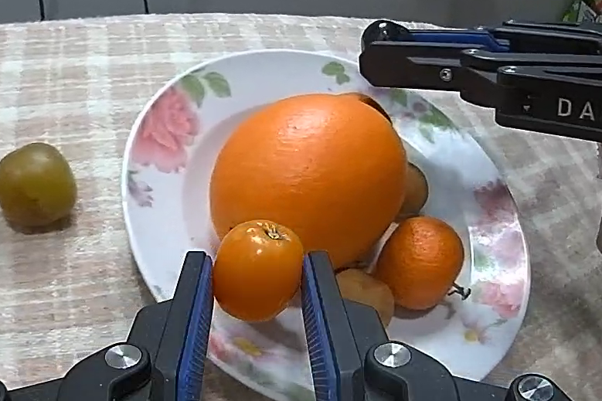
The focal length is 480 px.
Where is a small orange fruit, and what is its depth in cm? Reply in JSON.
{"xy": [257, 270], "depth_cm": 11.2}
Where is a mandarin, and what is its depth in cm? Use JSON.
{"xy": [419, 263], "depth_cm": 16.4}
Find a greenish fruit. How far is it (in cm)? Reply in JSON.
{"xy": [34, 184], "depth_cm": 16.1}
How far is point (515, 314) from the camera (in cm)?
16.1
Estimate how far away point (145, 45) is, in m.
0.270
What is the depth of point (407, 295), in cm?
16.7
